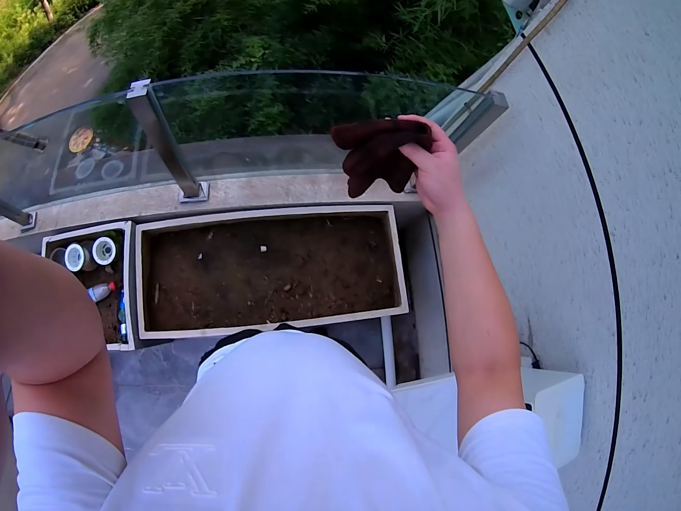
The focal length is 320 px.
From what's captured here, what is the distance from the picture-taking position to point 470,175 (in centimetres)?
102.3

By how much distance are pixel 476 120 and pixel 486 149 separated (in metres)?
0.180

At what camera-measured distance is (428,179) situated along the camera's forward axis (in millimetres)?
405

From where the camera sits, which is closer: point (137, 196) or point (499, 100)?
point (499, 100)

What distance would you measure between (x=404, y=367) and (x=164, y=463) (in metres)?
1.493

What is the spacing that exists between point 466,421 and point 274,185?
1.011 m

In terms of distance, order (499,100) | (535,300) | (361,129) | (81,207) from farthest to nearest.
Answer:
(81,207) > (535,300) > (499,100) > (361,129)

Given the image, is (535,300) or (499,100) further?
(535,300)

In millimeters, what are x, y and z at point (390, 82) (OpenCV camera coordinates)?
(375, -1300, 2125)

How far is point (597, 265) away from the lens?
0.567 meters

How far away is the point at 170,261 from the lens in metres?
1.192

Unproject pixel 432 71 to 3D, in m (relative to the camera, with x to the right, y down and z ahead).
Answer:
(0.669, -1.332, 1.967)

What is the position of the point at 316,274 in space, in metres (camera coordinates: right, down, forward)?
(-0.098, 0.074, 1.278)

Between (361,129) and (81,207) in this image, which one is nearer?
(361,129)

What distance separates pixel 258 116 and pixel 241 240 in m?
1.561

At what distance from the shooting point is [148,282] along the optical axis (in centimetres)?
113.3

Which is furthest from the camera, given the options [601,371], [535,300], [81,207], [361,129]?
[81,207]

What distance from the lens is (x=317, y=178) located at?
119.7 centimetres

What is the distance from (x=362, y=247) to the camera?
1324 mm

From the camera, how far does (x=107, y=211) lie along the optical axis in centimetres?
102.0

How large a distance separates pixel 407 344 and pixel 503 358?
1296 millimetres

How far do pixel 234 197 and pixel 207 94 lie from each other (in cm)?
183.9

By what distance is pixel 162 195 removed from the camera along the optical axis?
1.078m
